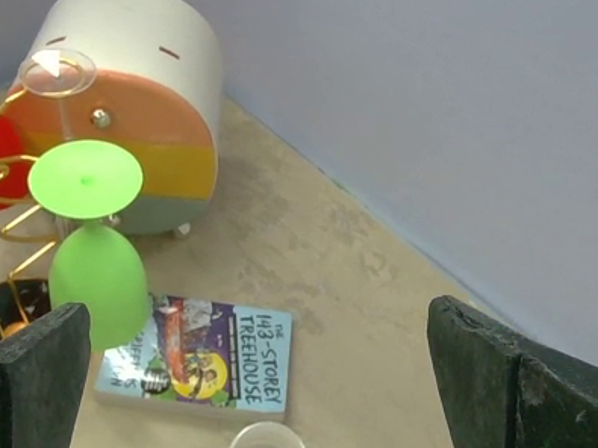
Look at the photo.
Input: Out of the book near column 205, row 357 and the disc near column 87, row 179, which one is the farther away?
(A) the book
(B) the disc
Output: A
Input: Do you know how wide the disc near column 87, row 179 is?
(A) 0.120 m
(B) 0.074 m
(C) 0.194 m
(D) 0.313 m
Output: B
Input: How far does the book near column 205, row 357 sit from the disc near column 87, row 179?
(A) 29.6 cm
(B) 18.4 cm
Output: A
